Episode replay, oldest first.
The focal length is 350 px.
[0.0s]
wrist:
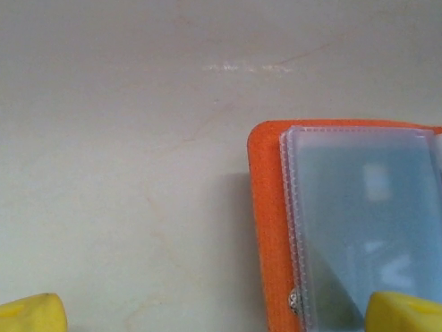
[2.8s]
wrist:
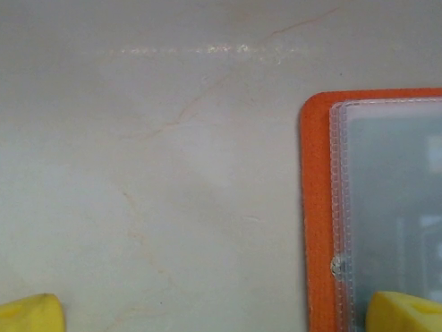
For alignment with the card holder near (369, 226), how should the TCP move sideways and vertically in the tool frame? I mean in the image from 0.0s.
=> right: 1.8 in, then up: 0.6 in
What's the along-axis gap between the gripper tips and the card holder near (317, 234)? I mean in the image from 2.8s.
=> 0.6 in
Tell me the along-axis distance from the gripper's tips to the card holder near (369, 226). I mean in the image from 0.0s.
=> 0.7 in
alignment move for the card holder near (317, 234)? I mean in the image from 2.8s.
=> right: 1.2 in, then up: 0.5 in
